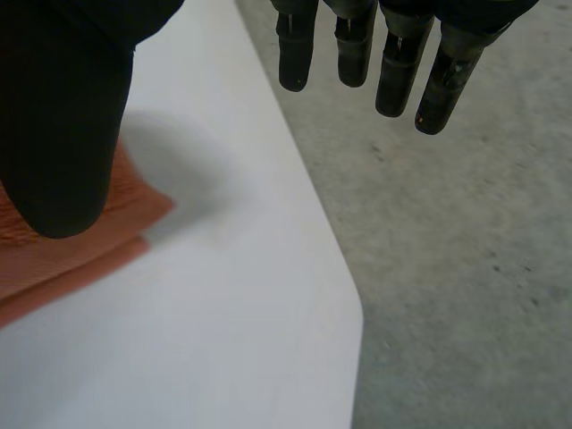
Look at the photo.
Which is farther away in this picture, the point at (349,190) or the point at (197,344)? The point at (349,190)
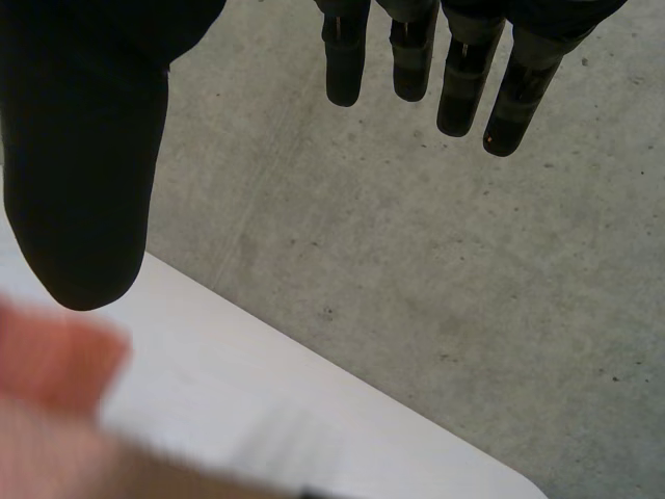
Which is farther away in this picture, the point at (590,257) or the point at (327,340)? The point at (327,340)
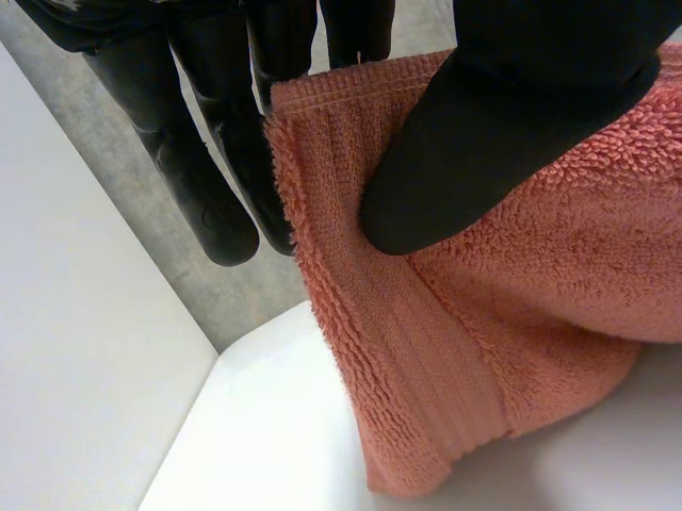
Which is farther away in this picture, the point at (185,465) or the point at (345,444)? The point at (185,465)
